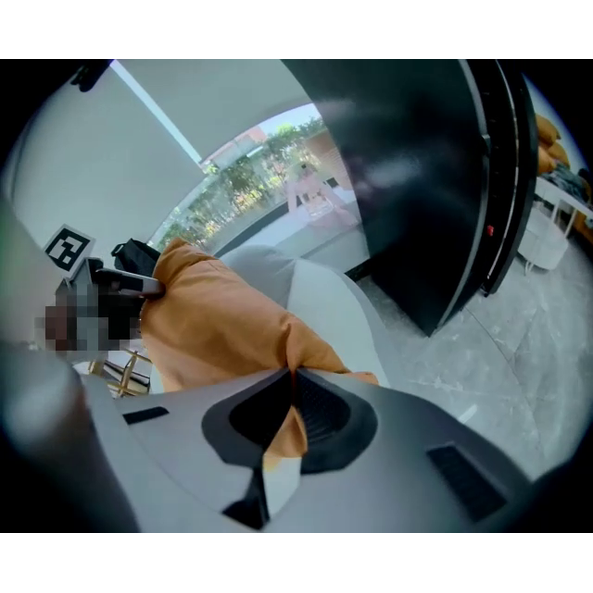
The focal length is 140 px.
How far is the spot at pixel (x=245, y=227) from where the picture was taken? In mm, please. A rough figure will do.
I'd estimate 640 millimeters.
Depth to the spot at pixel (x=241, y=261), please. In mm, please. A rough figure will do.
Around 323 millimeters.
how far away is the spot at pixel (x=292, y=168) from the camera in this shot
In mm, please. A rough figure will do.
Estimated at 334 millimeters.
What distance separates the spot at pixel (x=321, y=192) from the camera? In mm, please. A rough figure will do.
388 millimeters.
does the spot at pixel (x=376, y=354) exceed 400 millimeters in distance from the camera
No
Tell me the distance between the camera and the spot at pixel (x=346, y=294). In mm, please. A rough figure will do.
250 millimeters, roughly.
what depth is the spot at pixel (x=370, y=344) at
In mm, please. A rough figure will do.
I'd say 224 millimeters.
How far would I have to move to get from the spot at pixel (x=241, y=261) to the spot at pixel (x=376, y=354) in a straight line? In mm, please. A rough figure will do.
I'd say 350 millimeters.
